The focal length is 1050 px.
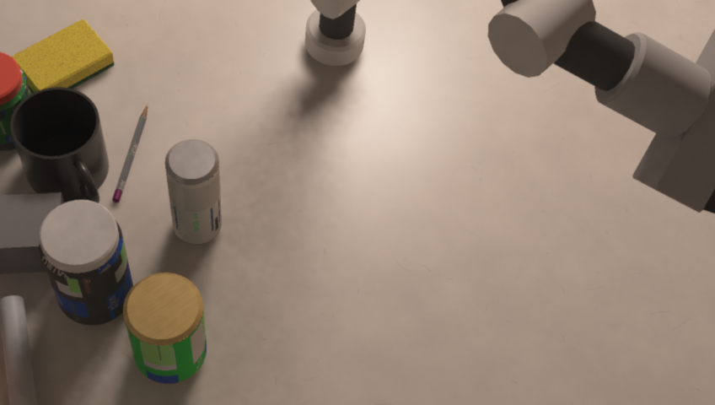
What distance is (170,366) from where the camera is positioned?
1.016 m

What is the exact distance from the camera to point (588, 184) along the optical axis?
1.226 meters

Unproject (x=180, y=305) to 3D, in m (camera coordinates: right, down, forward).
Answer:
(-0.165, 0.096, 0.985)

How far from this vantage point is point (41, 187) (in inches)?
44.57

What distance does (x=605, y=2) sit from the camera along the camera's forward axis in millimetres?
1369

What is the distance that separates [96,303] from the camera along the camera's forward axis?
1.035 meters

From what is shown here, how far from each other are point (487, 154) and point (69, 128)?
47.9 cm

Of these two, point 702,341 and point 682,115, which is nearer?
point 682,115

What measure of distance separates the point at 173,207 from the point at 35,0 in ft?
1.245

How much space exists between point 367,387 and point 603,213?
1.148ft

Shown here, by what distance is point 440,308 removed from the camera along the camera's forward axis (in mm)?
1129

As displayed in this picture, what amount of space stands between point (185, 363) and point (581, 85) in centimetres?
60.1

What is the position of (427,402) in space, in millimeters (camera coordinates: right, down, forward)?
(72, 204, 1075)

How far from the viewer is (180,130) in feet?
3.975

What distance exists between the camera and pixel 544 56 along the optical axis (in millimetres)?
761

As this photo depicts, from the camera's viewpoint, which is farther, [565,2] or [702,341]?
[702,341]

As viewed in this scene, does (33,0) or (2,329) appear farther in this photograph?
(33,0)
